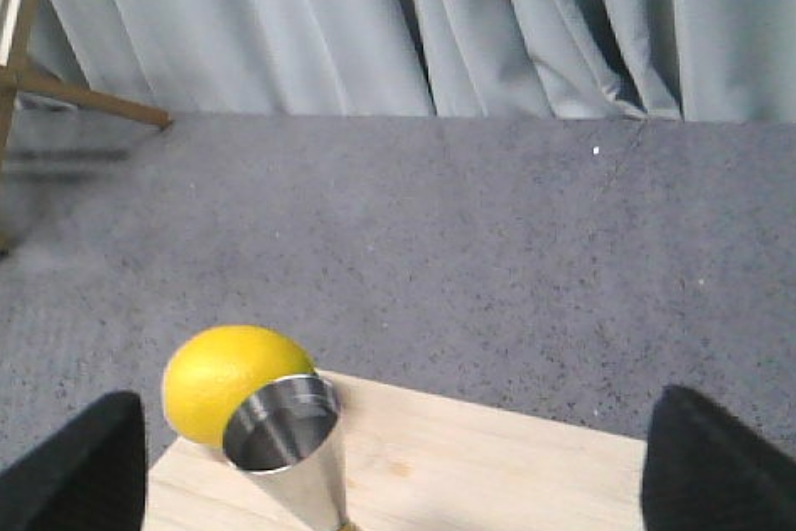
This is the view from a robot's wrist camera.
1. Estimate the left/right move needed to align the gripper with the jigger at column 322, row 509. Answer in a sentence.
To line the gripper up with the jigger at column 322, row 509, it needs to move 0.030 metres to the left.
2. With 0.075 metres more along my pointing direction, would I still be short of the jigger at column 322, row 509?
Yep.
